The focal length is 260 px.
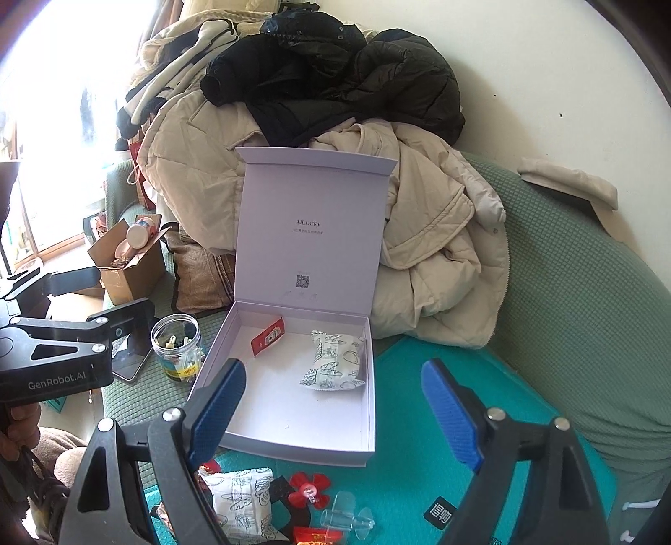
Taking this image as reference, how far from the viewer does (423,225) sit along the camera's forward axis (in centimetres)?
43.0

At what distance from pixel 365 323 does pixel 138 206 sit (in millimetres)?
1027

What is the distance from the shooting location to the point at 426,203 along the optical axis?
0.422 meters

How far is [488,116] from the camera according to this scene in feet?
1.426

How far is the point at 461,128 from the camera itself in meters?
0.499

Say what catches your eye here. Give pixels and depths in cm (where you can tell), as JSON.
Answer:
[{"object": "patterned white packet", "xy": [335, 360], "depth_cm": 34.2}, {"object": "teal mat", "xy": [419, 452], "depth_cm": 28.5}, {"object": "red sachet", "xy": [267, 335], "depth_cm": 38.6}, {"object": "white box", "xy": [289, 444]}]

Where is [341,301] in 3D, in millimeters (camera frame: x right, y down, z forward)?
(13, 18, 403)

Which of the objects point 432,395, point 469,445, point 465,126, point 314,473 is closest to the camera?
point 469,445

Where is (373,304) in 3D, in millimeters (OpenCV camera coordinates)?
(64, 23, 405)

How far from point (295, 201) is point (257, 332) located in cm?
22.5

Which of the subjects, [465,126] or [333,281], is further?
[465,126]

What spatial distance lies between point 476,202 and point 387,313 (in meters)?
0.249

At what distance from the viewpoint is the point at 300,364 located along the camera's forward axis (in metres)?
0.385

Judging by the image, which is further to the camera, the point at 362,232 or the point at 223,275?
the point at 223,275

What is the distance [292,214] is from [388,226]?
0.154m

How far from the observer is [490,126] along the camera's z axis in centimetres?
44.4

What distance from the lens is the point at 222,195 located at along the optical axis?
0.358 m

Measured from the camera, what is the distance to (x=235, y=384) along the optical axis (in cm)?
10.0
